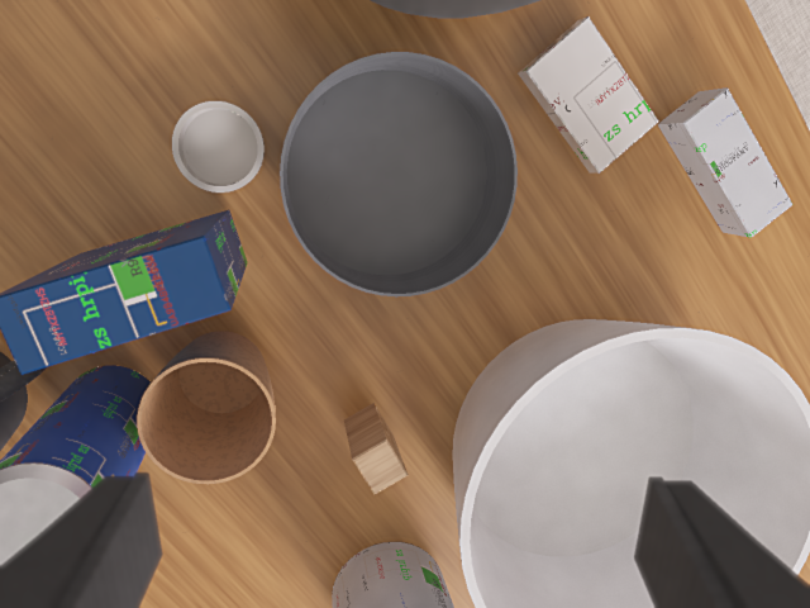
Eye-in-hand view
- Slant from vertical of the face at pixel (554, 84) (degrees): 90
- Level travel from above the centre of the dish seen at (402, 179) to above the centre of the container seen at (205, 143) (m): 0.09
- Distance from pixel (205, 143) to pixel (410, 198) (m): 0.12
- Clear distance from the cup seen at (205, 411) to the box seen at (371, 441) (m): 0.05
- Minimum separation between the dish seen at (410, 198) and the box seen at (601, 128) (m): 0.04
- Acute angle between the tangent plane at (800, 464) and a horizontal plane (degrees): 80
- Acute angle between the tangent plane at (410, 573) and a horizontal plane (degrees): 90
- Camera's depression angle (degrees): 74
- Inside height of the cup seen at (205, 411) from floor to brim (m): 0.07
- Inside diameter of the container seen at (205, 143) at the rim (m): 0.04
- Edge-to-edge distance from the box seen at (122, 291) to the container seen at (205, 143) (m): 0.01
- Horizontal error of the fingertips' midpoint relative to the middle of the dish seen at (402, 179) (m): 0.06
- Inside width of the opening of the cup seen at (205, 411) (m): 0.06
